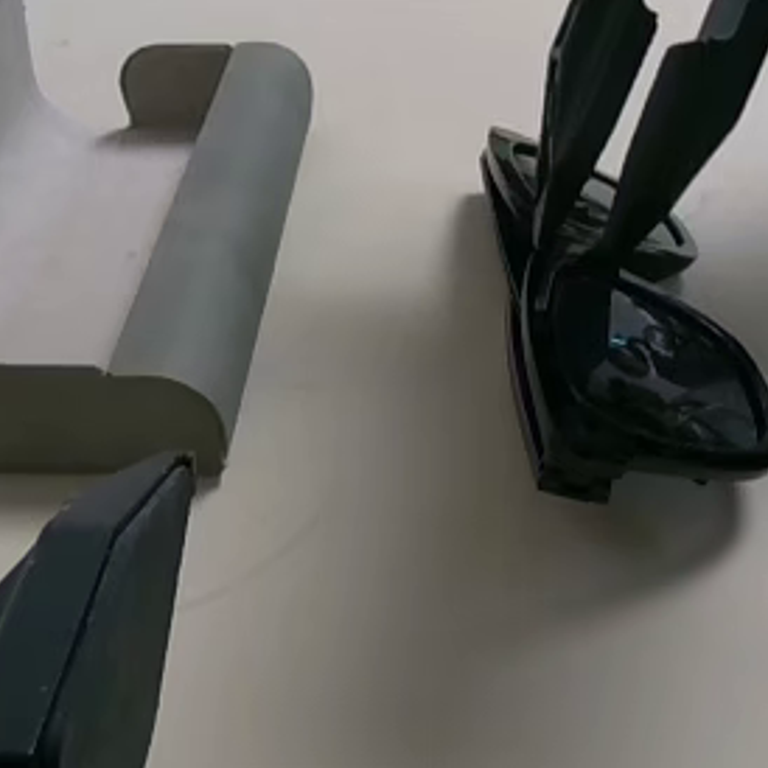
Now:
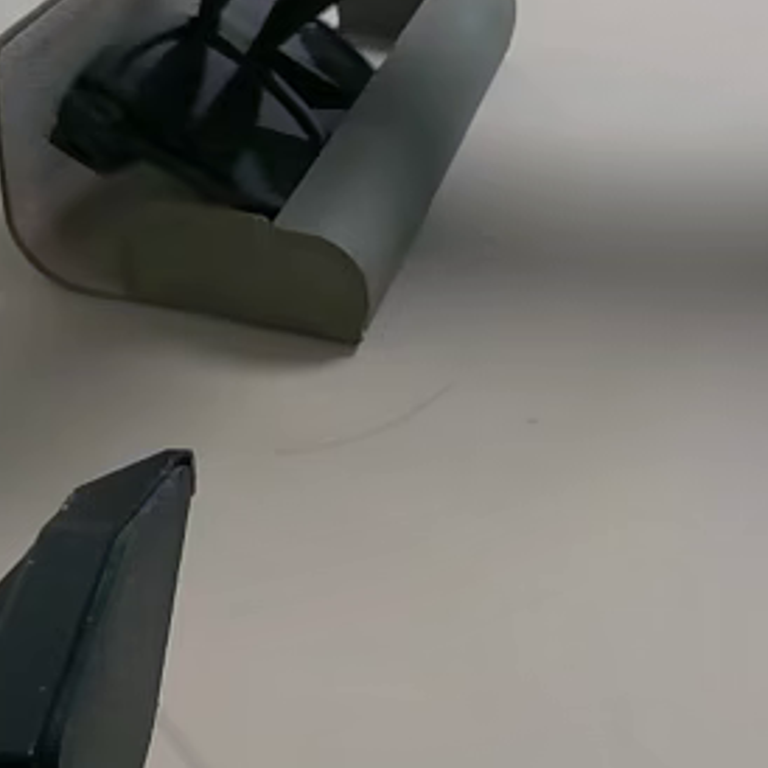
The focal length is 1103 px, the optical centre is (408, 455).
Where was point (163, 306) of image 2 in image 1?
[1, 472]
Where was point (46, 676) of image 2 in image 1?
on the gripper
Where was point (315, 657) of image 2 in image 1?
out of view
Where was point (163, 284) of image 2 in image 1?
out of view
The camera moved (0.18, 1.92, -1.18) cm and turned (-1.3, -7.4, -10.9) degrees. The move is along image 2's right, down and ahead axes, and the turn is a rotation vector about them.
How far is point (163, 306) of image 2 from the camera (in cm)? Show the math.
Match in image 1: (1, 472)
Lens distortion: small
Without the rotation = (1, 472) rotated by (1.3, 7.4, 10.9) degrees = (162, 386)
Shift in y = 386 - 306 = 80 px
Pixels from centre = 386 - 455 = -69 px
Depth = (focal length × move down - pixels from centre × move ahead) / shift = (1103 × 1.92 - (-69) × (-1.18)) / 80 = (2117.76 - 81.42) / 80 = 2036.34 / 80 = 25.5 cm
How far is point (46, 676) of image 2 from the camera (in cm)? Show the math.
Match in image 1: it moves with the camera, so can't triangulate
Depth ≈ 8.6 cm
